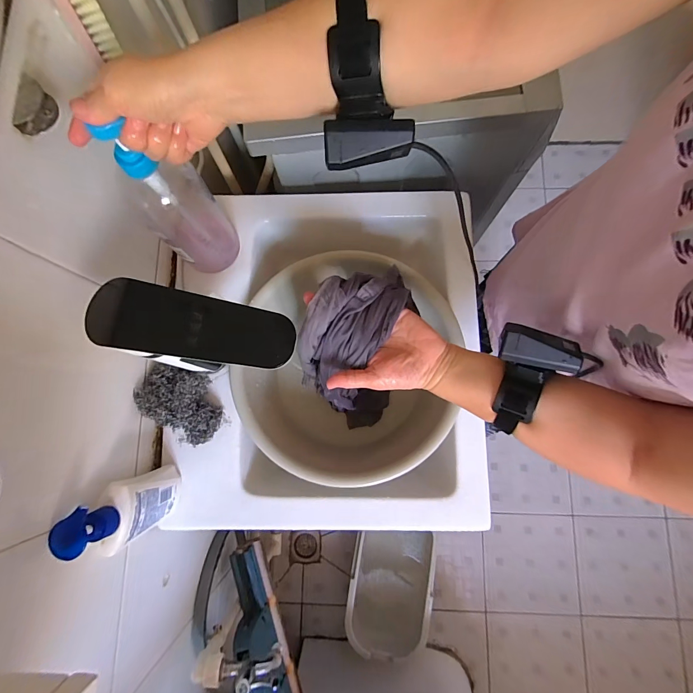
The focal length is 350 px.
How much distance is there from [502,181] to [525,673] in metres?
1.57

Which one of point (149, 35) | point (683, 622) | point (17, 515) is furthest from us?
point (683, 622)

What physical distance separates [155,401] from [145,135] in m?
0.30

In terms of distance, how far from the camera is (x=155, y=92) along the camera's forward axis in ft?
0.85

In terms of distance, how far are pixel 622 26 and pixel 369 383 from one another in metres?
0.31

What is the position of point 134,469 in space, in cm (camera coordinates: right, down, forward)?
(-25.9, 15.0, 42.8)

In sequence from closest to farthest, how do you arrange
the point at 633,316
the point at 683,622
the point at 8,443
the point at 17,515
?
the point at 633,316
the point at 17,515
the point at 8,443
the point at 683,622

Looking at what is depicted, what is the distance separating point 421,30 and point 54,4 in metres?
0.34

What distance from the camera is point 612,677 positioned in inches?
44.94

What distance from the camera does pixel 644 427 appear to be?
0.28 metres

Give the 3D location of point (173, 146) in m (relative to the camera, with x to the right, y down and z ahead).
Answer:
(-0.155, -0.179, 0.313)

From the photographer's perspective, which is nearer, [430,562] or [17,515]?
[17,515]

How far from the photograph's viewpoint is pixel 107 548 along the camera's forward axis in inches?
14.43

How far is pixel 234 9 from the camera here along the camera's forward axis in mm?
676

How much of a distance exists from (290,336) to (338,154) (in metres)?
0.15

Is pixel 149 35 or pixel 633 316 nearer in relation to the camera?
pixel 633 316

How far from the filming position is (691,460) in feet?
0.84

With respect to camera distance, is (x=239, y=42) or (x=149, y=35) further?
(x=149, y=35)

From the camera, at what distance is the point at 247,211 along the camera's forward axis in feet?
1.78

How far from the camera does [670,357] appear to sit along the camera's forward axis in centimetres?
20.6

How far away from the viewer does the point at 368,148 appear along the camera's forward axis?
0.27 meters

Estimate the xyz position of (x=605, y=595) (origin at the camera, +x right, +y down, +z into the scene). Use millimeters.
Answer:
(856, 822, 1154)

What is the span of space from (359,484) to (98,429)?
1.078 ft
